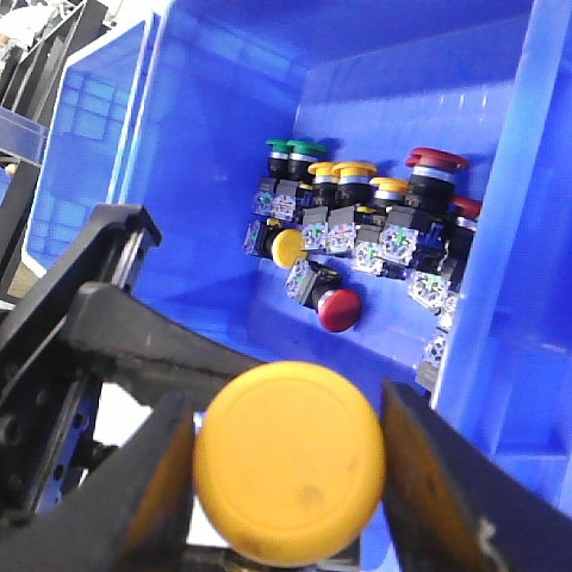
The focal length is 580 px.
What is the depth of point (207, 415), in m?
0.108
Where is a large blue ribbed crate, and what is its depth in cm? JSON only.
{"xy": [538, 89], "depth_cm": 18.5}
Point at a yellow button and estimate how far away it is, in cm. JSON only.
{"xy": [288, 467], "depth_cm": 10.2}
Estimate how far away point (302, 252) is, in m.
0.510
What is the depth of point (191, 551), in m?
0.205
